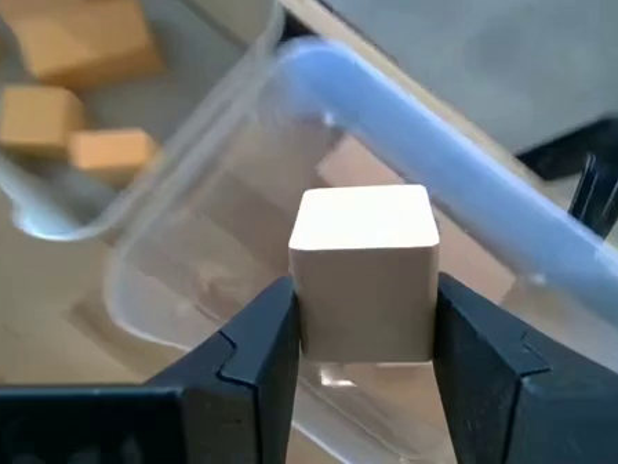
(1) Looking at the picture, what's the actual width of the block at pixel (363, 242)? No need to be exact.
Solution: 3 centimetres.
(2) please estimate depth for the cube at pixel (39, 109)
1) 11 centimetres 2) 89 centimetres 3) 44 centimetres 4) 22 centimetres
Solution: 4) 22 centimetres
